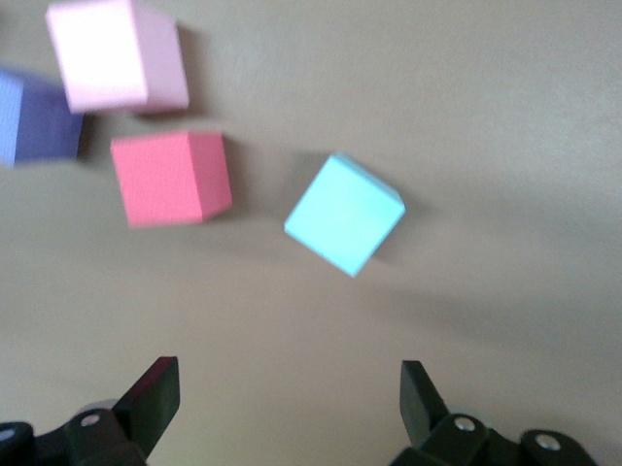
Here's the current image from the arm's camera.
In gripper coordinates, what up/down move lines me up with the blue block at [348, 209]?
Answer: up by 2.9 in
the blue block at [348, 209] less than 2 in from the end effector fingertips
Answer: no
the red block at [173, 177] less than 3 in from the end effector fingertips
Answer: no
